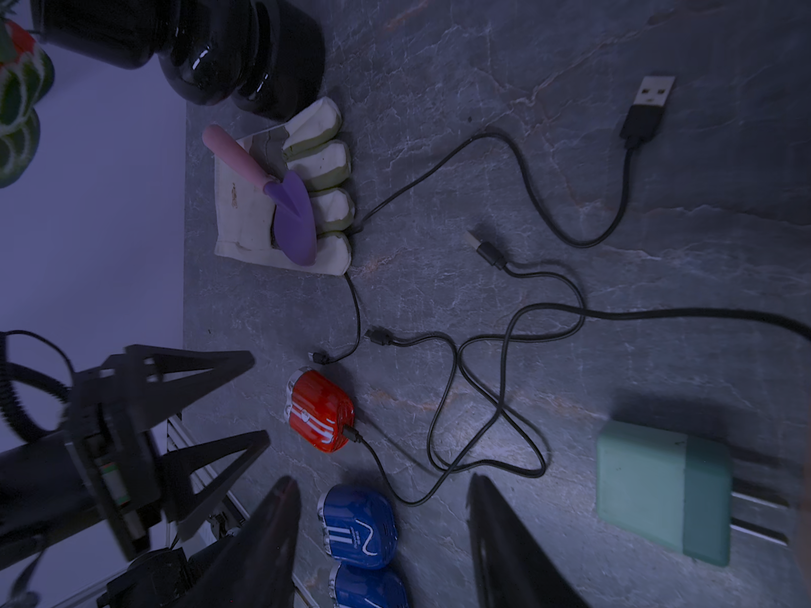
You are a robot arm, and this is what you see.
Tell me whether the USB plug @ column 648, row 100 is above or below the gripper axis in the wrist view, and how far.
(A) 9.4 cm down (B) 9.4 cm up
B
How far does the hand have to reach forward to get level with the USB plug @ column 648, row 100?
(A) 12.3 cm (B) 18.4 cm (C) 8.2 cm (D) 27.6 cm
A
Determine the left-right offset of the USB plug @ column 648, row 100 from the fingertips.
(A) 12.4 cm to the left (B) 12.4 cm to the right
B
